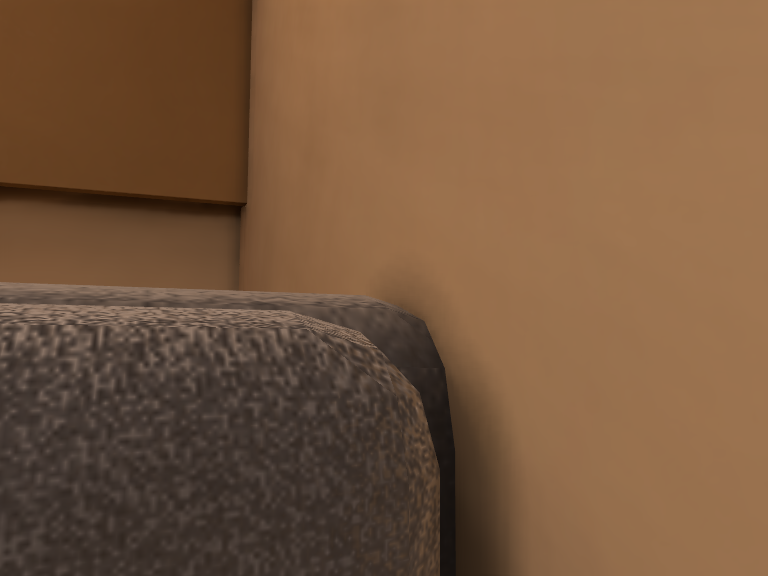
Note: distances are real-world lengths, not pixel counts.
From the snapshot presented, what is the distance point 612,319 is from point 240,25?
1.258 m

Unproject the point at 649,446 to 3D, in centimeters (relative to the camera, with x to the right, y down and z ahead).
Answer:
(10.7, 6.4, 25.8)

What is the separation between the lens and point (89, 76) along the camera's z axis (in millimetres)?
1219

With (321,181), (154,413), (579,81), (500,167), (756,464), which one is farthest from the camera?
(321,181)

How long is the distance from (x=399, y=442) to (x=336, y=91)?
49.7cm

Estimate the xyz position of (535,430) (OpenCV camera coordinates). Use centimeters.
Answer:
(7.9, 7.4, 33.2)

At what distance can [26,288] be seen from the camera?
1.335ft

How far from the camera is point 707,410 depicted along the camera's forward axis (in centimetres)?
23.2

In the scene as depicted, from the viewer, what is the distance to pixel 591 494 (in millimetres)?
290

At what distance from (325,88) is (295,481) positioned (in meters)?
0.575

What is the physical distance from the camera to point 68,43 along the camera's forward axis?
3.973 ft

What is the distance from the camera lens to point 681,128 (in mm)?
249

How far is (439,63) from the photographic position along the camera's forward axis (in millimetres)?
460

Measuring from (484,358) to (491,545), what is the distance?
10.7 cm

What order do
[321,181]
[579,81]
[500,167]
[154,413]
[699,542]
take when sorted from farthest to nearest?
[321,181]
[500,167]
[579,81]
[154,413]
[699,542]

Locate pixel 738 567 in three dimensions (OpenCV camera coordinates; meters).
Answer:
(0.121, 0.095, 0.218)

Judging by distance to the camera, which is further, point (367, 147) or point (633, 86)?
point (367, 147)

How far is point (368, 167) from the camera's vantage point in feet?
1.965

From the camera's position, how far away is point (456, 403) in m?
0.416

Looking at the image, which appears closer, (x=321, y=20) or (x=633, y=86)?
(x=633, y=86)

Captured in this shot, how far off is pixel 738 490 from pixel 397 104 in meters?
0.402

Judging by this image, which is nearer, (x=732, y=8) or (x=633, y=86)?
(x=732, y=8)

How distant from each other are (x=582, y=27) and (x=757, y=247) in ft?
0.487
